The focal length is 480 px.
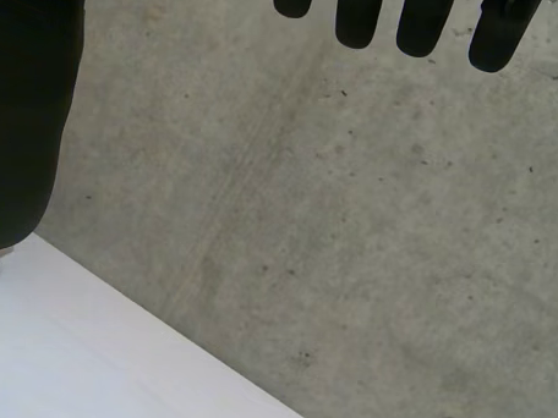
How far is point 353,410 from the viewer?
26.27 inches

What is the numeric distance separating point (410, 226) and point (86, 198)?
0.504m

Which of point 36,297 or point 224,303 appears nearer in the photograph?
point 36,297

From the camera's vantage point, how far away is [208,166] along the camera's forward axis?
0.723 m

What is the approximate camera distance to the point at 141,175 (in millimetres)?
749

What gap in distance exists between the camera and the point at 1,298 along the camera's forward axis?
55.7 centimetres

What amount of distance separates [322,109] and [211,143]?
0.174 meters

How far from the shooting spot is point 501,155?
2.057 ft

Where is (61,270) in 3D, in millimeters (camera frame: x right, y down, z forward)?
(-324, 92, 715)

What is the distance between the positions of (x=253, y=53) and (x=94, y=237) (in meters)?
0.382

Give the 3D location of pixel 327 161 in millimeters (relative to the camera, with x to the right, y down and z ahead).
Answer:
(68, -67, 681)

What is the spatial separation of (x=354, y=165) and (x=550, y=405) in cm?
39.4

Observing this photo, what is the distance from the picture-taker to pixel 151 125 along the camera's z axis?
2.450 feet

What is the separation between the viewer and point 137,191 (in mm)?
751

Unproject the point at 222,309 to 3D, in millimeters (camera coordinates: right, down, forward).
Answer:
(-84, 149, 715)

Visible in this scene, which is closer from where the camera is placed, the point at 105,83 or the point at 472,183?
the point at 472,183

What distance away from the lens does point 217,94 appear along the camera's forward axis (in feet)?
2.368

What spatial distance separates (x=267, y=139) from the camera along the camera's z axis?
0.702m

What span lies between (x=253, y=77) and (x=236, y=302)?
1.089ft

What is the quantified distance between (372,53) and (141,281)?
19.00 inches

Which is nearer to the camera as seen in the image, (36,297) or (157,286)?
(36,297)
